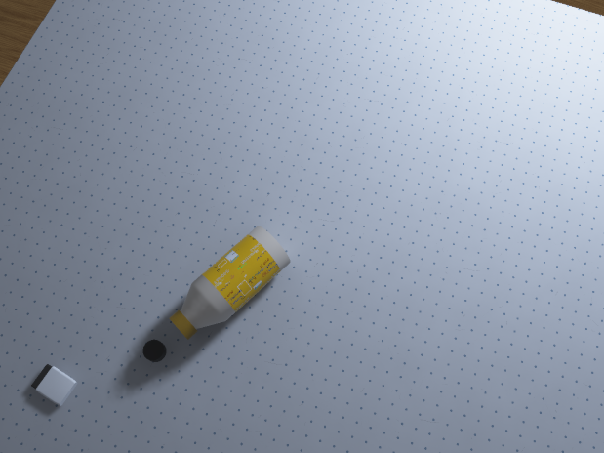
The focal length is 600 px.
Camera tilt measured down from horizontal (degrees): 70 deg
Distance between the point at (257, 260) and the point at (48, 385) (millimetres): 250 millimetres
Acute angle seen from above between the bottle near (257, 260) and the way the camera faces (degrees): 45 deg
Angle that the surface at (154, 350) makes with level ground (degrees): 0 deg
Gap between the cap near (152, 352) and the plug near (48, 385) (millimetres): 74 millimetres
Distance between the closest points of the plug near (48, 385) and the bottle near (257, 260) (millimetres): 115 millimetres
